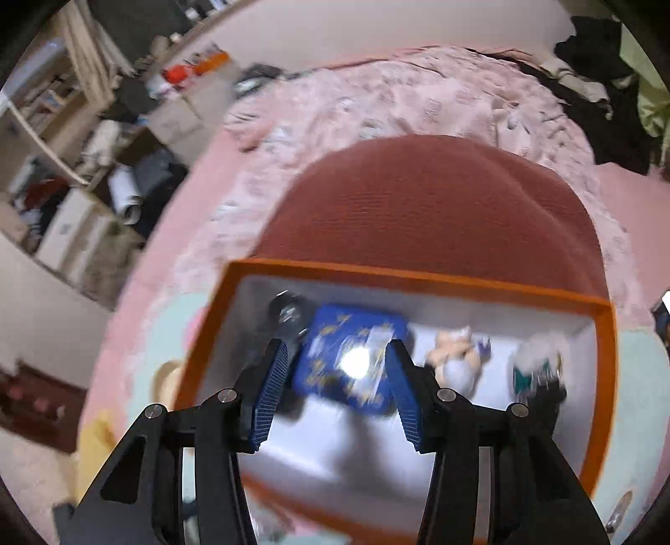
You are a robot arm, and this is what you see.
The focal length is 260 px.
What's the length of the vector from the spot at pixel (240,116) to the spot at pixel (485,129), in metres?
0.824 m
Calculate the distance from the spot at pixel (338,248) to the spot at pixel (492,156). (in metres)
0.145 m
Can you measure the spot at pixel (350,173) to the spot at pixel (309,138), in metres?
0.370 m
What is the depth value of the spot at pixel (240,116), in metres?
0.742 m
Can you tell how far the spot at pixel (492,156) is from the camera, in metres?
0.157 m
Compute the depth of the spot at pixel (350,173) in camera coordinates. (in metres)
0.187 m
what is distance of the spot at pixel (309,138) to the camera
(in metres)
0.480 m
